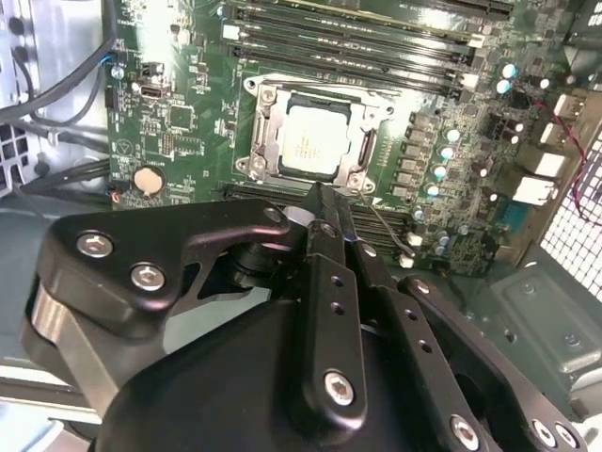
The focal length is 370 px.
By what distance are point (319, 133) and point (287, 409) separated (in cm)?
21.2

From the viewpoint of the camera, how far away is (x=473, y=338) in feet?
0.34

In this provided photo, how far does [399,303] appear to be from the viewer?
0.315ft

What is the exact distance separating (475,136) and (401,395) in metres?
0.23

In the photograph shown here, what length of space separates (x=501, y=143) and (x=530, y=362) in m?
0.15

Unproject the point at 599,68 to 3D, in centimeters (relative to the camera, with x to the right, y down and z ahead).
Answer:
(17.8, -9.2, 21.9)

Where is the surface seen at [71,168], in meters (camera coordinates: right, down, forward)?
(-0.176, -0.043, 0.286)

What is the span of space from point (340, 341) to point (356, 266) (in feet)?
0.16

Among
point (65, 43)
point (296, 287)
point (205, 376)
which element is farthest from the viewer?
point (65, 43)

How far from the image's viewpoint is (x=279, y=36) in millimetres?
231

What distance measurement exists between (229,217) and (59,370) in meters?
0.05

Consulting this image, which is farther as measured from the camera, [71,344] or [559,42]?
[559,42]

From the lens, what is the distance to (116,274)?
66 mm

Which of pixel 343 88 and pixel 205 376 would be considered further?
pixel 343 88

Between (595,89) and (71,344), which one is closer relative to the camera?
(71,344)

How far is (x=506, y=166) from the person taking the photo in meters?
0.27

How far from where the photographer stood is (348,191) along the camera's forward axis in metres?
0.28

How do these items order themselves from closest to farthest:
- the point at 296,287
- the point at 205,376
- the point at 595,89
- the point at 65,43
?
the point at 205,376
the point at 296,287
the point at 595,89
the point at 65,43

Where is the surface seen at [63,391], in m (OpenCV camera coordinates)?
(-0.107, 0.075, 0.166)

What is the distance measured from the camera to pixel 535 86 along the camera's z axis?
24.0 cm

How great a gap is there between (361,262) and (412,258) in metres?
0.18

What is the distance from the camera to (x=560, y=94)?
0.768 feet

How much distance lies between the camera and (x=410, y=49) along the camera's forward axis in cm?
23.4
